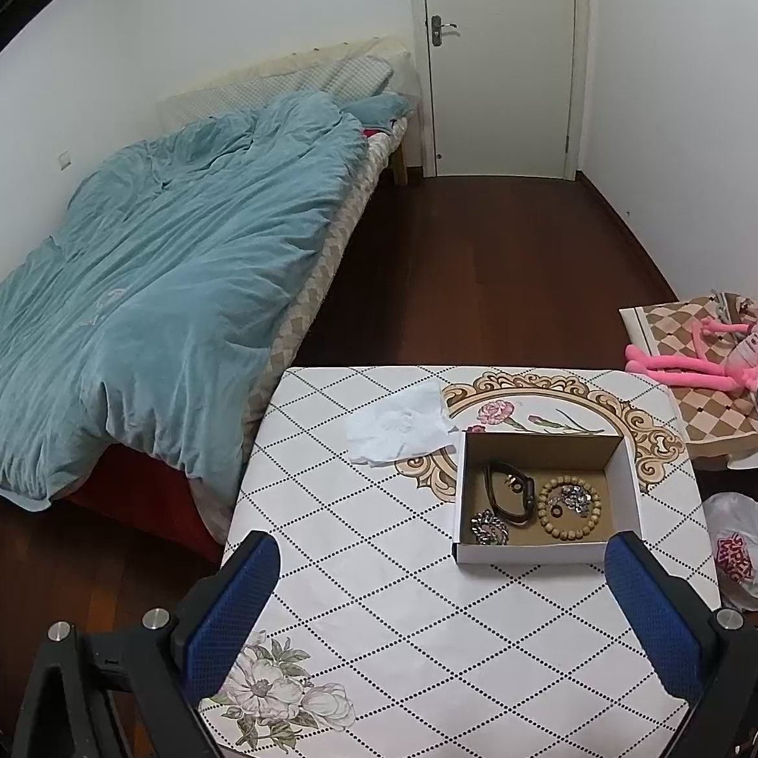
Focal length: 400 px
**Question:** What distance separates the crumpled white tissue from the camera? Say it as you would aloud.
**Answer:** forty-nine centimetres

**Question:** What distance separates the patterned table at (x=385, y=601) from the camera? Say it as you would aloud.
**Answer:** thirty-seven centimetres

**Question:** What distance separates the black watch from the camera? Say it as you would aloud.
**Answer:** forty-four centimetres

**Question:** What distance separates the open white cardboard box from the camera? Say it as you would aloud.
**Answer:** thirty-seven centimetres

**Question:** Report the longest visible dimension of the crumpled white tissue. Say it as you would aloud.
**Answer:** thirteen centimetres

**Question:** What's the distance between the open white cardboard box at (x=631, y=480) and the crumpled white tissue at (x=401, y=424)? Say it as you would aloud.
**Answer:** twenty-eight centimetres

